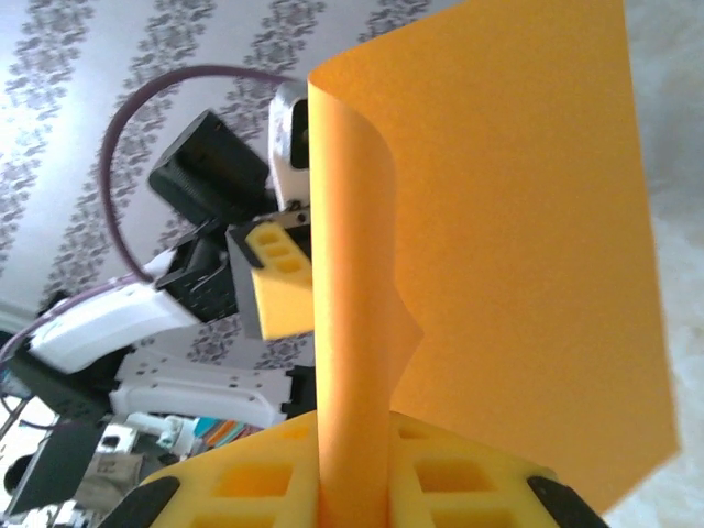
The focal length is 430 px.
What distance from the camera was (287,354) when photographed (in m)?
0.880

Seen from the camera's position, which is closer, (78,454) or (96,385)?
(96,385)

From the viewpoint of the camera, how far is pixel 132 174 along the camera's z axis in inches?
26.09

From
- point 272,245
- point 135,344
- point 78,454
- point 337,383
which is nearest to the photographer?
point 337,383

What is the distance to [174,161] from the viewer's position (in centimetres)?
28.2

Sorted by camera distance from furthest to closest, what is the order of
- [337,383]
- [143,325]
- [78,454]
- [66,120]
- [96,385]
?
1. [78,454]
2. [66,120]
3. [96,385]
4. [143,325]
5. [337,383]

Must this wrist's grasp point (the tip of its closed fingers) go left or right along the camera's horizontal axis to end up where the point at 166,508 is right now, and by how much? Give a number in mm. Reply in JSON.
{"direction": "left", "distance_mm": 25}

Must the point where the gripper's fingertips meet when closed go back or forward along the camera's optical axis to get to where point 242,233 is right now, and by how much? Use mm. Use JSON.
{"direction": "forward", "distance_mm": 118}

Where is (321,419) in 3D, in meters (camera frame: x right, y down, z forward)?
(-0.004, 0.022, 0.064)

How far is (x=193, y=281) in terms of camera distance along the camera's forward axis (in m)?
0.350

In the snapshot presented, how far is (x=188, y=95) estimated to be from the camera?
64.0 cm

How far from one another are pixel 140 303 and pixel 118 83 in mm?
415

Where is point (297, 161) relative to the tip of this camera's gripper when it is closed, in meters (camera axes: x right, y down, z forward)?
(-0.032, -0.096, 0.152)

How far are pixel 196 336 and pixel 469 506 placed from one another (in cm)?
82.1

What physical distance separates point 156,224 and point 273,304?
58.6cm

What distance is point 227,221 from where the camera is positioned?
31.4 cm

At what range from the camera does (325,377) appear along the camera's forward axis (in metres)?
0.063

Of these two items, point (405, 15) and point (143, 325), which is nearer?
point (143, 325)

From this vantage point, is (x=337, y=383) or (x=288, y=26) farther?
(x=288, y=26)

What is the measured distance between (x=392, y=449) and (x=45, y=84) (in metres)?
0.746

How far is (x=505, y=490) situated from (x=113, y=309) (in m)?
0.403

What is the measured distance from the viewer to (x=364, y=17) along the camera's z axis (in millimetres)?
659

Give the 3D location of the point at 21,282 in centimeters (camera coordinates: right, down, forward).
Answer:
(-53.9, 2.2, 69.7)

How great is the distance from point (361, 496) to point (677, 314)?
14.10 inches

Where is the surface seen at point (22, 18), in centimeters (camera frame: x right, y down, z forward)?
(-43.8, -33.3, 57.0)

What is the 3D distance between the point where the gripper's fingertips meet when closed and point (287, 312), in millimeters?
101

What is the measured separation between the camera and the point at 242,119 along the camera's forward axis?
2.204 ft
